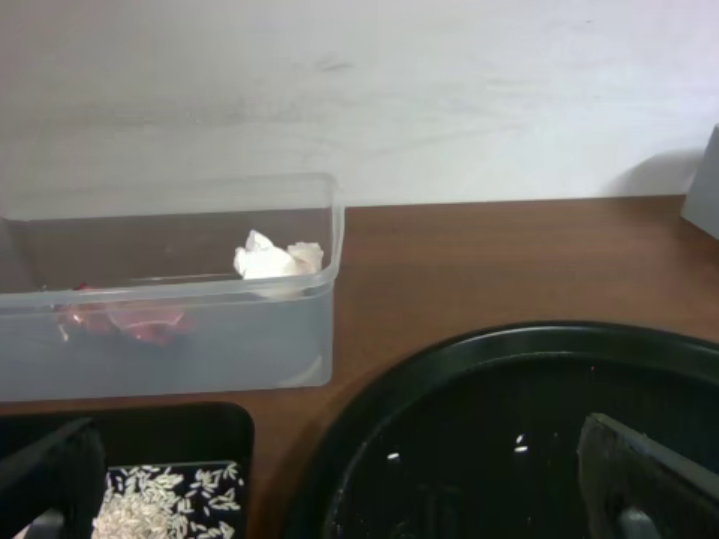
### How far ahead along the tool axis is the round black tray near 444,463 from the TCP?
13.5 centimeters along the approach axis.

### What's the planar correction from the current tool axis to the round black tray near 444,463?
Move 5.9 centimeters right and 15.4 centimeters down.

